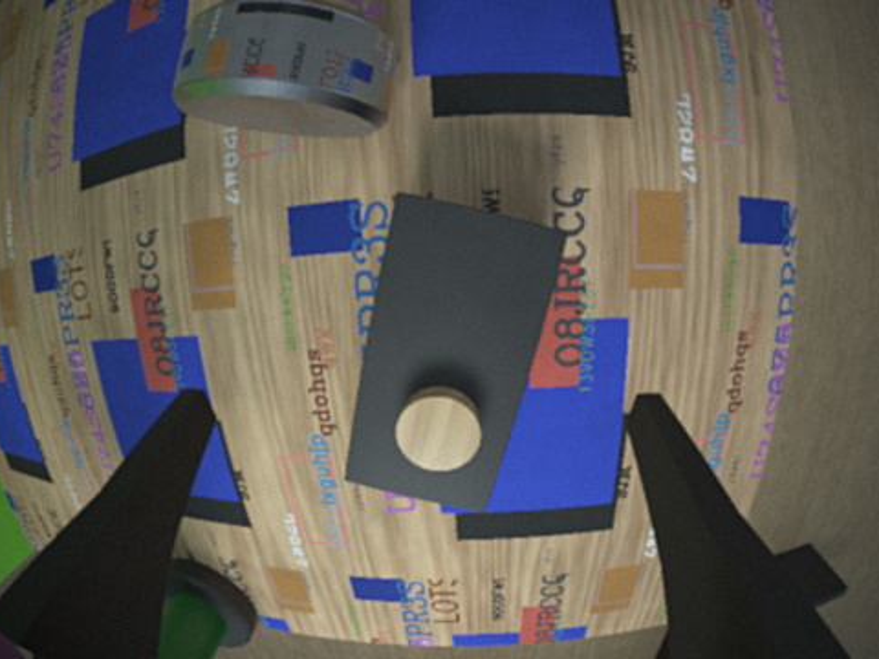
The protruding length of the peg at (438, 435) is 1.0 centimetres.
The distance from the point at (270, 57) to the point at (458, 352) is 11.9 centimetres.
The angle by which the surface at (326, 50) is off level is 42°.
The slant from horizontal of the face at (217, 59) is 6°.
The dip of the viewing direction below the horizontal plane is 76°.
